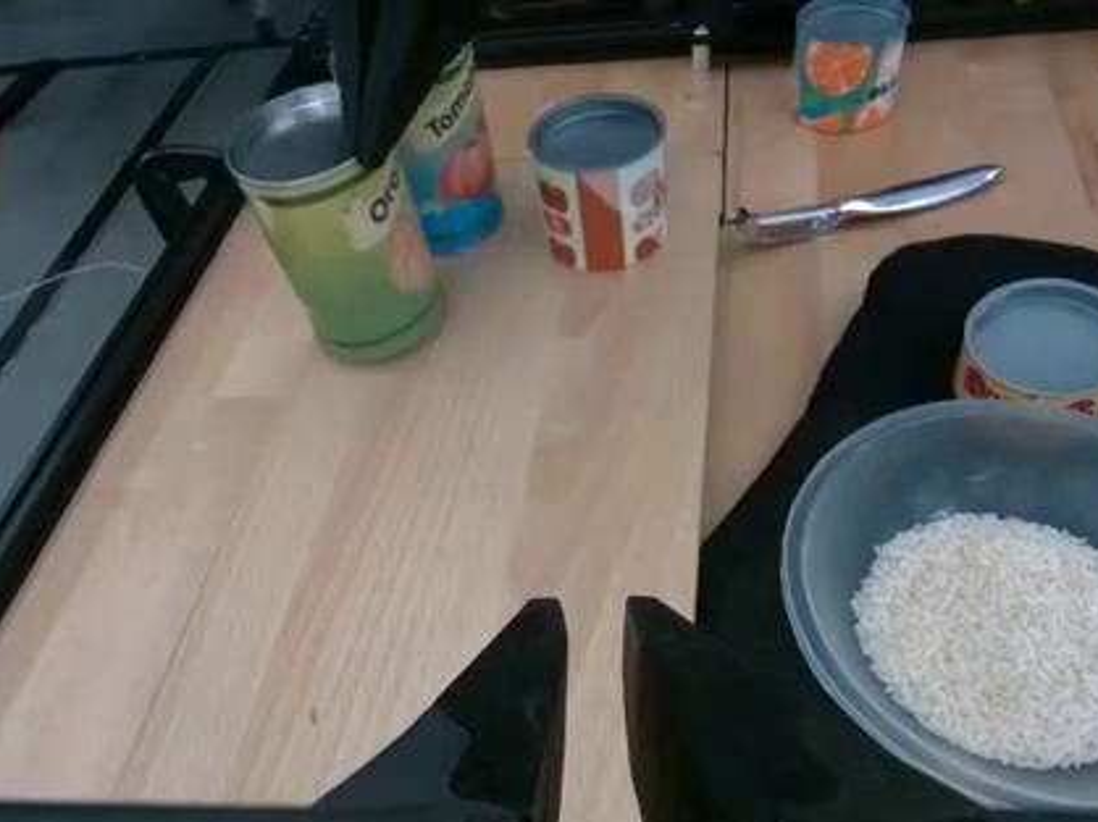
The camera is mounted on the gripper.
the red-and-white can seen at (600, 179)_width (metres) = 0.06
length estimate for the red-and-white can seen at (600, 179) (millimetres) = 83
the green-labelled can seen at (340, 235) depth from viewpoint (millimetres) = 348
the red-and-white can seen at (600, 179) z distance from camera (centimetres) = 38
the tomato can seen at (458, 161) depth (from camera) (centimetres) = 42
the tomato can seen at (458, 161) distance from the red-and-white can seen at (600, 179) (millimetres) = 78
